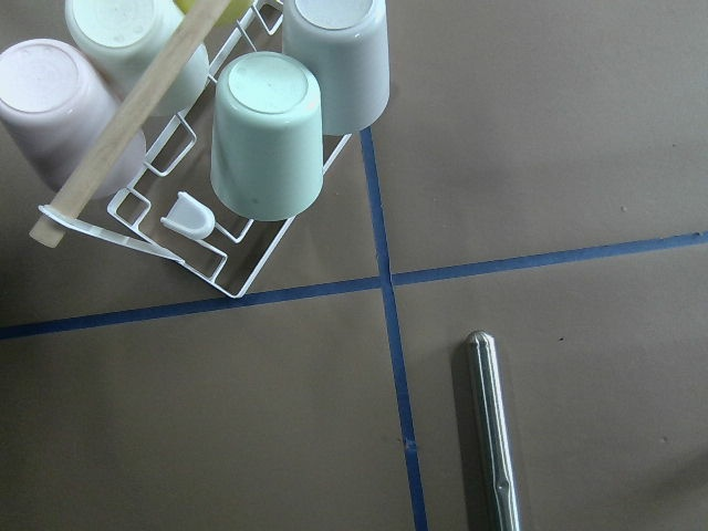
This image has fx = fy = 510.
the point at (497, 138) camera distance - 43 centimeters.
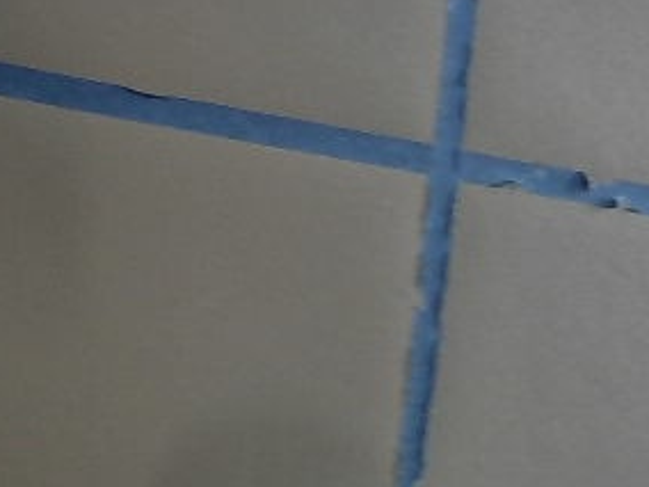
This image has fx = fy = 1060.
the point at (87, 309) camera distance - 33 centimeters.
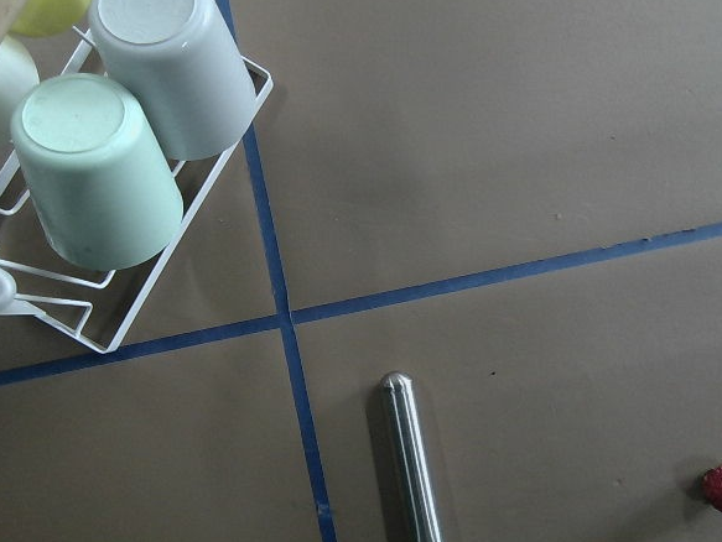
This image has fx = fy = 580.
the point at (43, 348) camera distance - 40 centimeters.
